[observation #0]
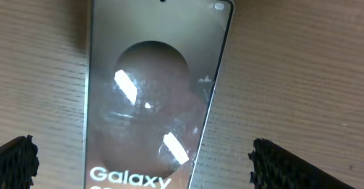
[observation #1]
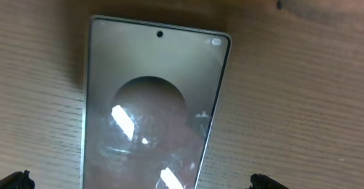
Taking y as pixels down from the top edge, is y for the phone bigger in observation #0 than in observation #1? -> no
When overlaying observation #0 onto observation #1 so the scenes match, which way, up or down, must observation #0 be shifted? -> down
